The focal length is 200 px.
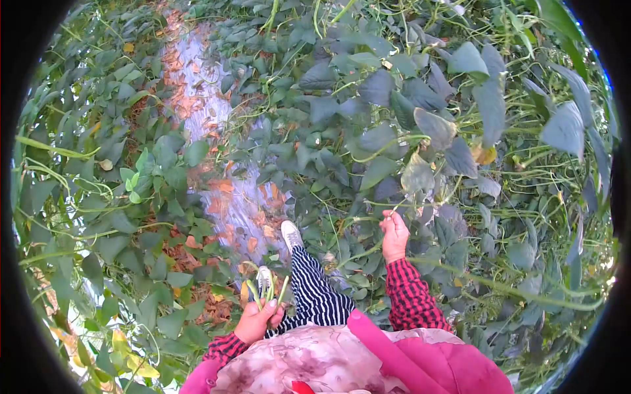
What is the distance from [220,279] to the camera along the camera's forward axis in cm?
82.1

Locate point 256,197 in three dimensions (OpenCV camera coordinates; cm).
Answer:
(-33.5, 2.9, 104.6)

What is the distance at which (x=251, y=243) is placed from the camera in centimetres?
102.4

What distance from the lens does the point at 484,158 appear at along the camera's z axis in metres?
0.304

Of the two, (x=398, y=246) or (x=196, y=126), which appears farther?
(x=196, y=126)

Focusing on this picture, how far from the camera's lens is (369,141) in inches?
13.97

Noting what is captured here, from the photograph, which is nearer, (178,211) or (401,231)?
(401,231)

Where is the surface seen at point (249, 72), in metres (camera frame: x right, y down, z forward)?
(-0.359, -0.616, 0.860)

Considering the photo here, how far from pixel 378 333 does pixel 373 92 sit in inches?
15.57

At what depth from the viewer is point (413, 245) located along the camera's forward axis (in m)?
0.613

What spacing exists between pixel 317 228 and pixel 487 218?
829 mm

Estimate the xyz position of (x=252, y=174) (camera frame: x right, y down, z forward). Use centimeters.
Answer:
(-34.7, -9.1, 101.5)

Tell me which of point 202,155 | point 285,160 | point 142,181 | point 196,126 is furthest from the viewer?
point 196,126

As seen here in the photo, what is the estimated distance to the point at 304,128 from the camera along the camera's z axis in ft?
2.926

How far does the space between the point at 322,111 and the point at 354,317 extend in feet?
1.721

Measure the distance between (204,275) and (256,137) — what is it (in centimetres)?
76.5

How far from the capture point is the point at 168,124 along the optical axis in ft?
2.657

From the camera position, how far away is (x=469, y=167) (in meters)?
0.280

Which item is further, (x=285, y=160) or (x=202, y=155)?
(x=285, y=160)

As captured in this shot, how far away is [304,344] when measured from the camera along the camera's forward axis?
0.754 feet

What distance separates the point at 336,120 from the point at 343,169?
0.639 ft

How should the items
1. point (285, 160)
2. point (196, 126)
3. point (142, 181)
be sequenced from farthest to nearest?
point (196, 126) > point (285, 160) > point (142, 181)

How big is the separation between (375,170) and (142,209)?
826 millimetres
